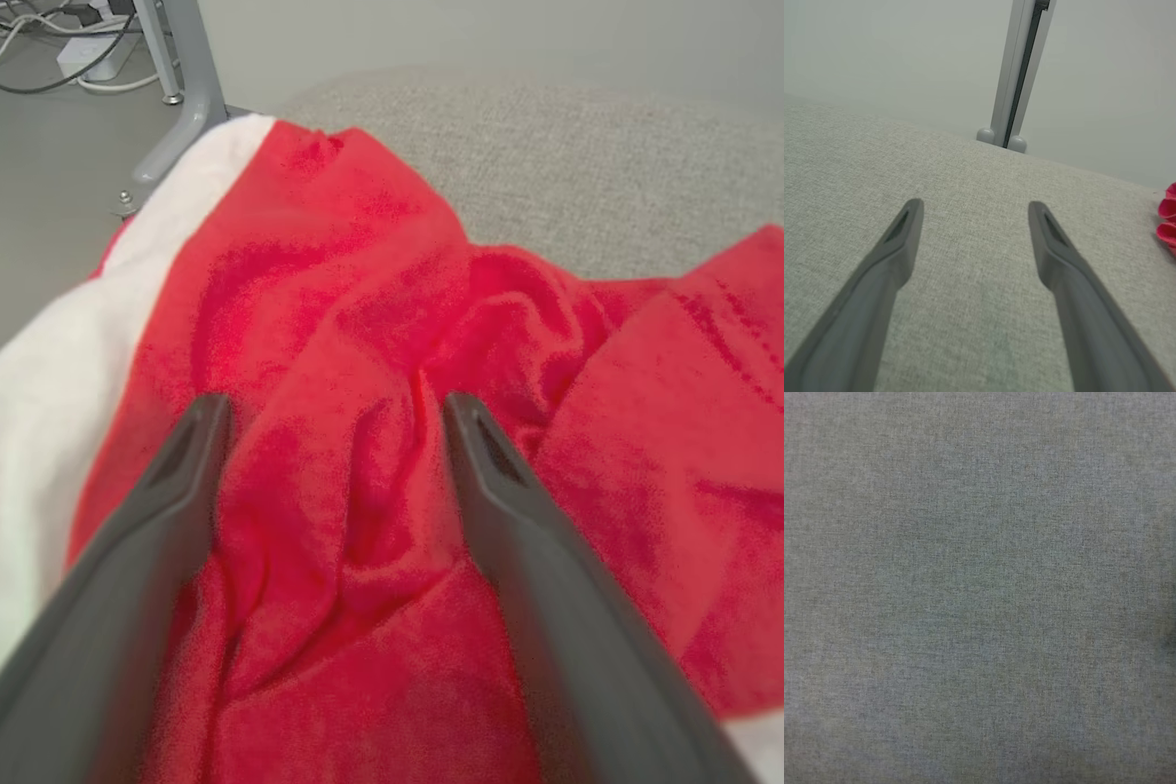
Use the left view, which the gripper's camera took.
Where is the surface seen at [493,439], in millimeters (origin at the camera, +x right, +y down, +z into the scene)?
(16, 8, 93)

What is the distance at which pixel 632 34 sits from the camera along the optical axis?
17.19 inches

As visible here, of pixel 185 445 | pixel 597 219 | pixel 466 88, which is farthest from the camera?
pixel 466 88

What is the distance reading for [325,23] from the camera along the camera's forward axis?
53.8 cm

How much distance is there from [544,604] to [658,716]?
0.016 metres

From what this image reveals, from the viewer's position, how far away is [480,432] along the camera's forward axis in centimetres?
9.5

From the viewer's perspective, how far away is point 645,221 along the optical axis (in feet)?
0.564

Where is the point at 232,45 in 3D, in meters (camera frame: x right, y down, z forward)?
(-0.180, -0.396, 0.612)

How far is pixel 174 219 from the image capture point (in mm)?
135

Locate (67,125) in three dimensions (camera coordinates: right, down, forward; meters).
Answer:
(-0.508, -0.420, 0.828)

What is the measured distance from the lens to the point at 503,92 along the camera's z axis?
23.0 cm

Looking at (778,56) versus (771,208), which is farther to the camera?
(778,56)

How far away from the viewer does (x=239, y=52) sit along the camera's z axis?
0.616 m

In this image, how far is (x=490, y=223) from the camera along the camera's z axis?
0.576ft

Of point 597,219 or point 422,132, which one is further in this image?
point 422,132

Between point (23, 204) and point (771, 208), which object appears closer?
point (771, 208)

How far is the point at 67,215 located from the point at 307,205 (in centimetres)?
75.1

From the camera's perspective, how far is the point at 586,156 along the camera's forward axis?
0.195 m

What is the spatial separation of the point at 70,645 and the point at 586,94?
0.819 feet

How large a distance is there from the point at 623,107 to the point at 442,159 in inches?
3.07

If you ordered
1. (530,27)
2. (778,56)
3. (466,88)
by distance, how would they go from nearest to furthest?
(466,88)
(778,56)
(530,27)

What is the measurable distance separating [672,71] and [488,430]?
0.483m

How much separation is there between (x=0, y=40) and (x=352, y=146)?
119.8cm
